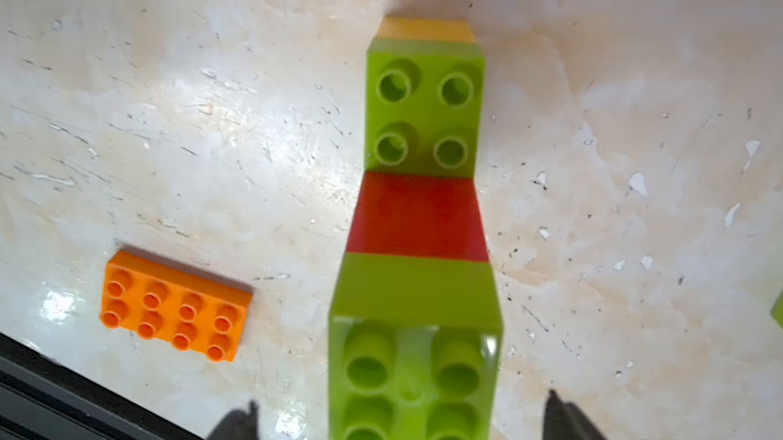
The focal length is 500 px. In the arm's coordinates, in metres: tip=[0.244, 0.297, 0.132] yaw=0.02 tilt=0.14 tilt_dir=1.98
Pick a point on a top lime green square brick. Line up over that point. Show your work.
Top lime green square brick: pixel (414, 385)
Going straight down, the gripper lands at: (402, 436)
Gap right in the picture ≈ 0.001 m
Gap up in the picture ≈ 0.012 m
Picture right, in the arm's axes = (cos(yaw), sin(yaw)) = (cos(0.02), sin(0.02)) = (1.000, 0.020)
Picture up, in the arm's axes = (-sin(yaw), cos(yaw)) = (-0.020, 1.000)
Move = gap right × picture right + gap up × picture up = 0.001 × (1.000, 0.020) + 0.012 × (-0.020, 1.000) = (0.001, 0.012) m
Goal = tip + move = (0.244, 0.297) + (0.001, 0.012) = (0.245, 0.309) m
Length of the move = √(0.001² + 0.012²) = 0.012 m
Lined up to begin with (within 0.02 m)? 0.012 < 0.02, so yes
